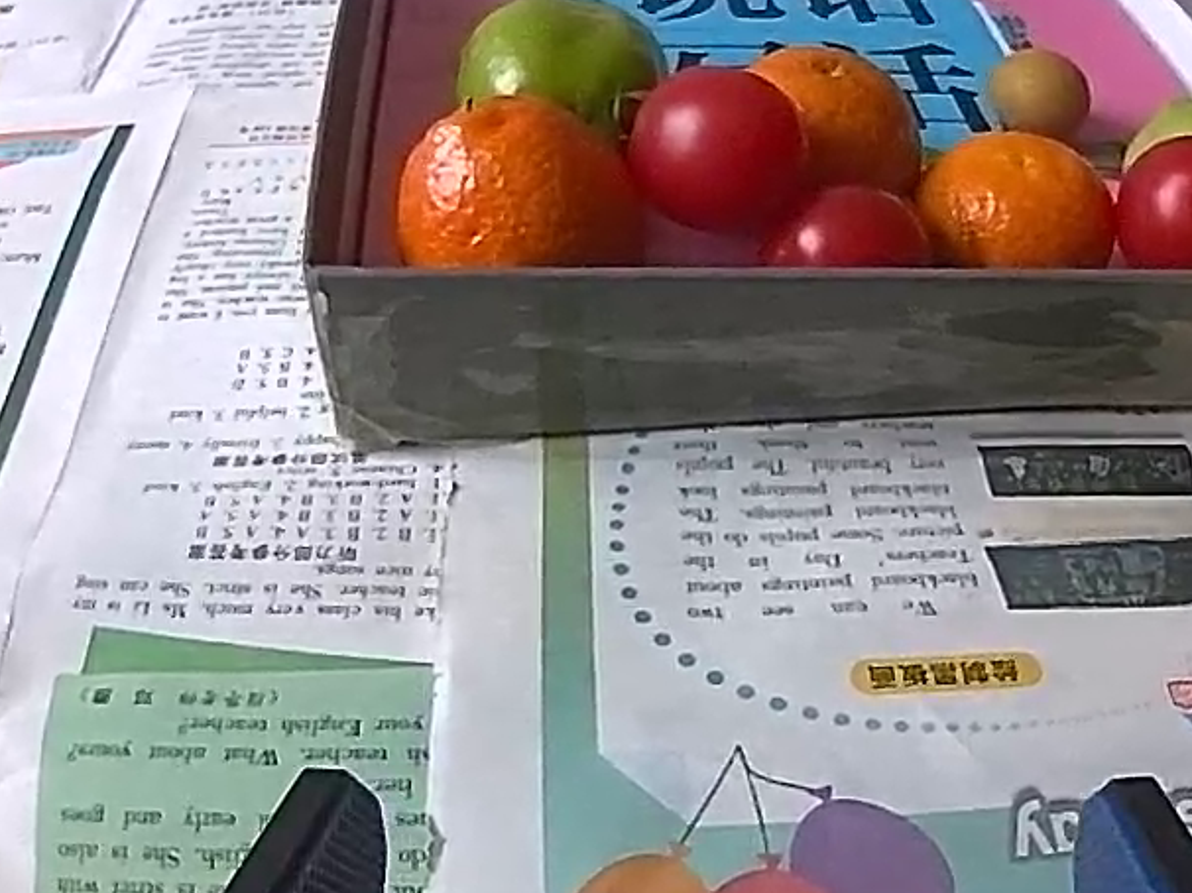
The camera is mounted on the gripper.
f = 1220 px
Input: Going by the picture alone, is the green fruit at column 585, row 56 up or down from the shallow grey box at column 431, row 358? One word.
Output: up
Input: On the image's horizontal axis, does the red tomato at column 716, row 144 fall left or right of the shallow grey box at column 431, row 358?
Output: right
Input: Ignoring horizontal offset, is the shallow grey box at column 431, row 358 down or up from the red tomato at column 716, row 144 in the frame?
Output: down
